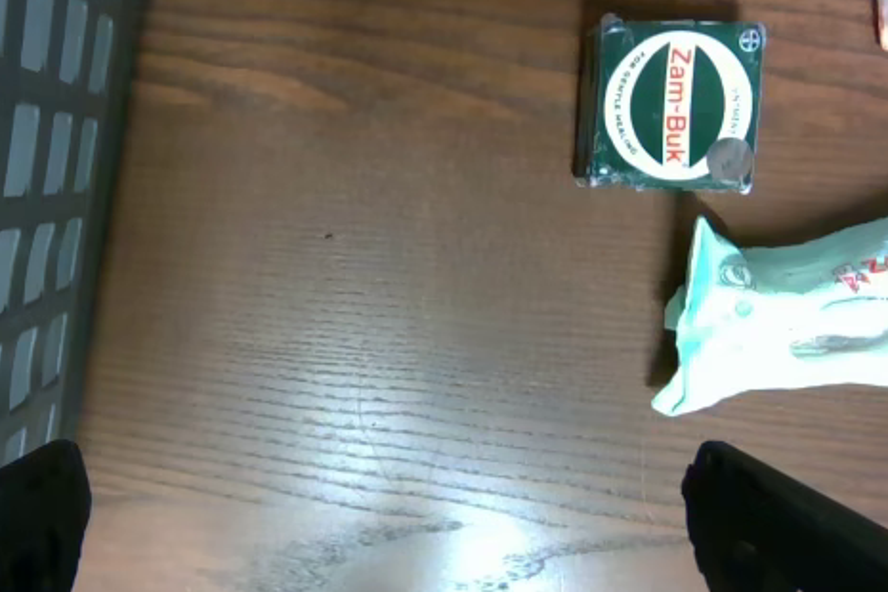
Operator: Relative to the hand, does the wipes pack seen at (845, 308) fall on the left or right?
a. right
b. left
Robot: a
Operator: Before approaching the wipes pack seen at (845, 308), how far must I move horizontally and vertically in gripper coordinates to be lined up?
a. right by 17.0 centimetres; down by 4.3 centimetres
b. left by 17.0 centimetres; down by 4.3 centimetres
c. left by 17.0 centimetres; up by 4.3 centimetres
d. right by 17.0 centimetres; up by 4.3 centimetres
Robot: a
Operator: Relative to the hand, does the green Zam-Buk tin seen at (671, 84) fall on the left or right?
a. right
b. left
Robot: a
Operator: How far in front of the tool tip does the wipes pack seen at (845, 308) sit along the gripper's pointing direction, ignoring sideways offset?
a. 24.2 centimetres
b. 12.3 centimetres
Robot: b
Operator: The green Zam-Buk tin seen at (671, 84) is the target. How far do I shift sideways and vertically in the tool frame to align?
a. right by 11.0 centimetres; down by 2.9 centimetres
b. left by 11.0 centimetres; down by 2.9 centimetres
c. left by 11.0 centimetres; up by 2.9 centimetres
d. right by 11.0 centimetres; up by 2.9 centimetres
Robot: d
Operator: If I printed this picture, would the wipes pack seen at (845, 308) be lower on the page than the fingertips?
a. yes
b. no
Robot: b
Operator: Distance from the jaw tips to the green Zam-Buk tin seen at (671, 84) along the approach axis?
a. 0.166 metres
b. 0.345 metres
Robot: a
